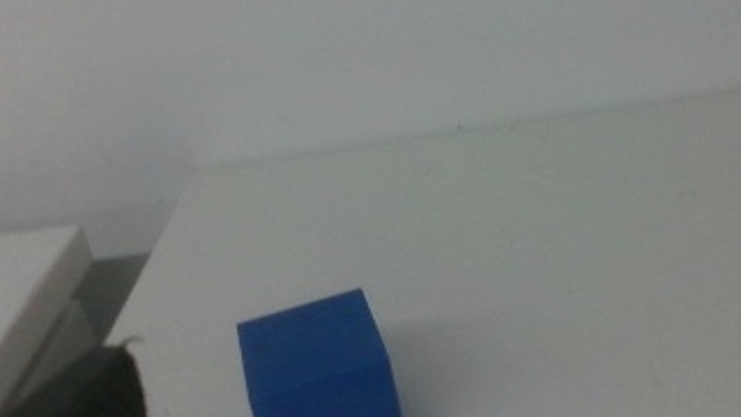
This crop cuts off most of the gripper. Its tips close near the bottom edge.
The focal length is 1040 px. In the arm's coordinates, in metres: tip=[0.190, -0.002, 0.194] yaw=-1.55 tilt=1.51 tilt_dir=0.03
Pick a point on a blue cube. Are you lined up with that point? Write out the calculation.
Blue cube: at (321, 395)
Spot straight below the gripper: below the image
Gap right in the image ~ -0.063 m
Gap up in the image ~ 0.193 m
Image right, in the arm's axes = (cos(yaw), sin(yaw)) = (cos(-1.55), sin(-1.55)) = (0.021, -1.000)
Image up, in the arm's axes = (-sin(yaw), cos(yaw)) = (1.000, 0.021)
Move = gap right * image right + gap up * image up = -0.063 * (0.021, -1.000) + 0.193 * (1.000, 0.021) = (0.192, 0.067) m
Target = tip + move = (0.190, -0.002) + (0.192, 0.067) = (0.382, 0.065) m
Length of the move = sqrt(0.192**2 + 0.067**2) = 0.203 m
Lined up (within 0.02 m)? 0.203 >= 0.02, so no
